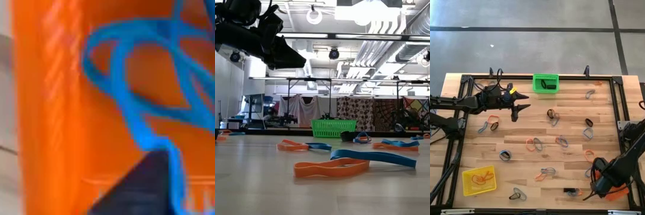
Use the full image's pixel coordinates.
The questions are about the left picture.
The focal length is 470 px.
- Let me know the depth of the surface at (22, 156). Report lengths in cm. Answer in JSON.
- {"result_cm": 11.5}
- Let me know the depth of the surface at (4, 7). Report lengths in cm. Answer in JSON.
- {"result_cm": 15.4}
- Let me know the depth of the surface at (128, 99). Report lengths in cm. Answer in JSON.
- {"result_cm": 16.6}
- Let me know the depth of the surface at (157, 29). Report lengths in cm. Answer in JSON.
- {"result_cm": 15.3}
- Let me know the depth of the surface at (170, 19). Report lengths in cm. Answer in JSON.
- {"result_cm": 15.2}
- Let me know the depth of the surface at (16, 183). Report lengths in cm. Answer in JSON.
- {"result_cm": 20.0}
